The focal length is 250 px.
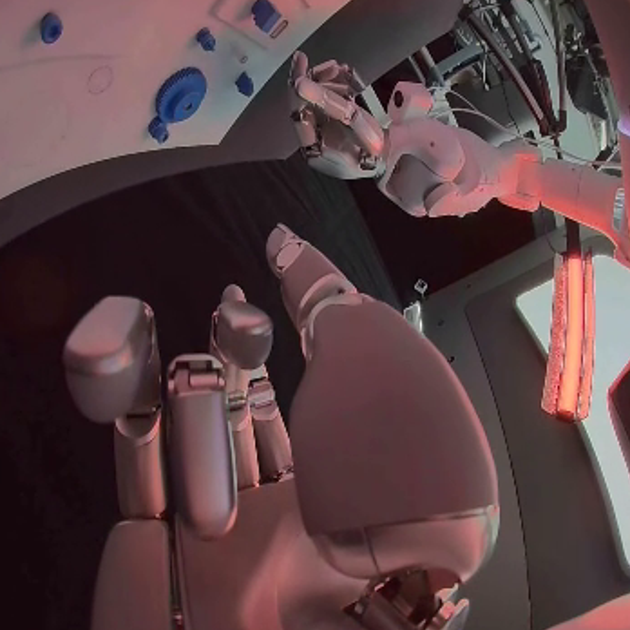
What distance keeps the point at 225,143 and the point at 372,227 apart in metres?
2.61

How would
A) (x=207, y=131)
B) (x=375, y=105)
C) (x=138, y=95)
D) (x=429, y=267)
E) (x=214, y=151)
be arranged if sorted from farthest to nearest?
(x=429, y=267) > (x=375, y=105) > (x=214, y=151) > (x=207, y=131) > (x=138, y=95)

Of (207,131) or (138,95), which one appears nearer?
(138,95)

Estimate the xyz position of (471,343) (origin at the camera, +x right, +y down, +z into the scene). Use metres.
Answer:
(1.349, 0.172, 1.862)

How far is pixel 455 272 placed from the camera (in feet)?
8.65

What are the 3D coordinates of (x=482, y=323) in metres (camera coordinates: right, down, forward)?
(1.516, 0.035, 1.930)

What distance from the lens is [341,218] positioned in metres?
2.07

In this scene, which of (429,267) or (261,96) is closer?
(261,96)

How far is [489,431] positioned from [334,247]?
4.840ft

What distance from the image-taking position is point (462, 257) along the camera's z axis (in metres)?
2.56

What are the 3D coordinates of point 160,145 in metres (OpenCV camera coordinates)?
(-0.199, -0.184, 0.255)

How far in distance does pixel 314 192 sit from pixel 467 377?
160.4 cm

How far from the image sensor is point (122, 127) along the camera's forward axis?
177 mm

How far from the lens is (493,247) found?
2368mm

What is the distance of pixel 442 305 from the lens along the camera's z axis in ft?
8.26

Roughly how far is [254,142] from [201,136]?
193 mm

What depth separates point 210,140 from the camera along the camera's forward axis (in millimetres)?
344

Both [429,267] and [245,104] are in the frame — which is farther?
[429,267]

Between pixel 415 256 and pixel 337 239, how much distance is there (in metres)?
1.35

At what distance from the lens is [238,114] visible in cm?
33.5

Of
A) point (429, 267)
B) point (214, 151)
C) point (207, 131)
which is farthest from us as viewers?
point (429, 267)

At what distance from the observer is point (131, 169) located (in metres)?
0.25

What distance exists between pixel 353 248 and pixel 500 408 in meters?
1.54
